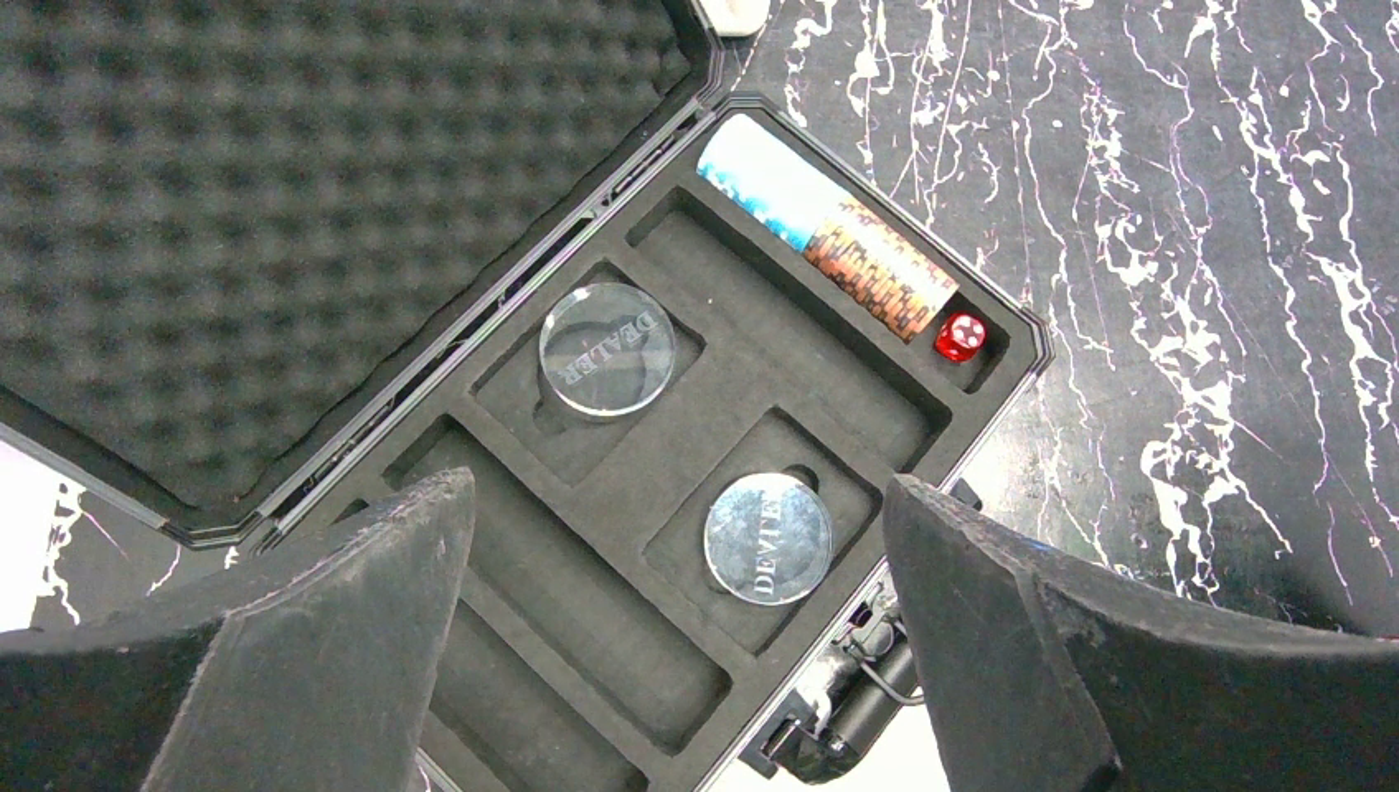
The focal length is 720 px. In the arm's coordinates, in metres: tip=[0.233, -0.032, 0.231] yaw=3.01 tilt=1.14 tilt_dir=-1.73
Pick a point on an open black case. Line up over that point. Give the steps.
Open black case: at (825, 396)
Where the gripper would land: (655, 541)
Offset right in the picture ~ 0.082 m
Offset up in the picture ~ 0.071 m
Picture right, in the arm's axes = (cos(yaw), sin(yaw)) = (cos(3.01), sin(3.01)) = (-0.991, 0.131)
Picture up, in the arm's axes = (-sin(yaw), cos(yaw)) = (-0.131, -0.991)
Move = offset right * picture right + offset up * picture up = 0.082 * (-0.991, 0.131) + 0.071 * (-0.131, -0.991) = (-0.091, -0.060) m
Target = tip + move = (0.233, -0.032) + (-0.091, -0.060) = (0.142, -0.092) m
Length of the move = sqrt((-0.091)**2 + (-0.060)**2) = 0.109 m
Lined up to begin with (within 0.02 m)? 0.109 >= 0.02, so no
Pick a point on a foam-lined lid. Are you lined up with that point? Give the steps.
Foam-lined lid: at (297, 215)
Where the gripper would land: (655, 541)
Offset right in the picture ~ -0.149 m
Offset up in the picture ~ 0.127 m
Picture right, in the arm's axes = (cos(yaw), sin(yaw)) = (cos(3.01), sin(3.01)) = (-0.991, 0.131)
Picture up, in the arm's axes = (-sin(yaw), cos(yaw)) = (-0.131, -0.991)
Move = offset right * picture right + offset up * picture up = -0.149 * (-0.991, 0.131) + 0.127 * (-0.131, -0.991) = (0.131, -0.145) m
Target = tip + move = (0.233, -0.032) + (0.131, -0.145) = (0.364, -0.177) m
Length of the move = sqrt(0.131**2 + (-0.145)**2) = 0.195 m
Lined up (within 0.02 m)? 0.195 >= 0.02, so no
